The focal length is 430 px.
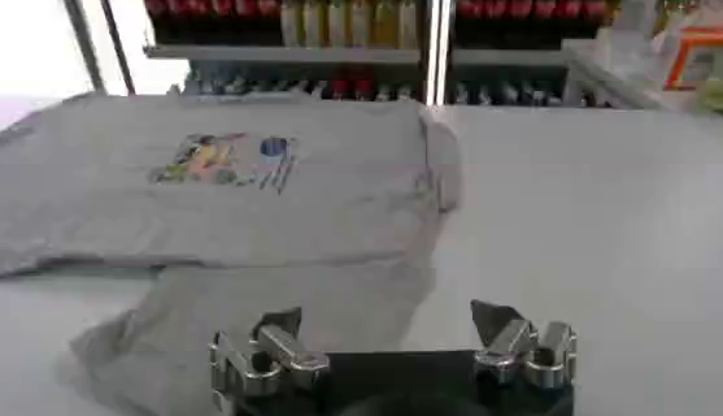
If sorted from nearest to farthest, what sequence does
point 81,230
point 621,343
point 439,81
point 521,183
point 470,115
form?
1. point 621,343
2. point 81,230
3. point 521,183
4. point 470,115
5. point 439,81

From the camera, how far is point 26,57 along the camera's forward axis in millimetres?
2204

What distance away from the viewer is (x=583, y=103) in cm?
118.3

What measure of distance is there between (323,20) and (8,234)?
115.0 centimetres

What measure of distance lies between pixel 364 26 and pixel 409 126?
86.0 cm

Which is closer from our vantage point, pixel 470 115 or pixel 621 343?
pixel 621 343

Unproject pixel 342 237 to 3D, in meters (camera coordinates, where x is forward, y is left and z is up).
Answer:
(0.367, 0.016, -0.025)

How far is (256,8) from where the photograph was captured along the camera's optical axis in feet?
4.410

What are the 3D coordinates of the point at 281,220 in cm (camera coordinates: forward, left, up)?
(39.3, 7.2, -1.1)

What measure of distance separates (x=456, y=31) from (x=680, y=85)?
0.717 metres

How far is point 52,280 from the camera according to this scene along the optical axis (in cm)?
33.0

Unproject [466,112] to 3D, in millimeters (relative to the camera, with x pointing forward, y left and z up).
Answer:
(634, -155, 140)

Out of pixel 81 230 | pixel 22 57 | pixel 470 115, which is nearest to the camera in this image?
pixel 81 230

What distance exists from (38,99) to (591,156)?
84.2cm

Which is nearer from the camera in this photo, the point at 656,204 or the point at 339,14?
the point at 656,204

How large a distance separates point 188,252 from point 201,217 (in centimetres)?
5.4

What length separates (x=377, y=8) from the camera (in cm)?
131.1

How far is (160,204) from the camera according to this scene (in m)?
0.419

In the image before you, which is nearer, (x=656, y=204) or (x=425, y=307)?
(x=425, y=307)

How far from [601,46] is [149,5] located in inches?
51.86

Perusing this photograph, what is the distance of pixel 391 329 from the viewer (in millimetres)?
278

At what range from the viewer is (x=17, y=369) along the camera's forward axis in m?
0.260

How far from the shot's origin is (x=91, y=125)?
2.018ft
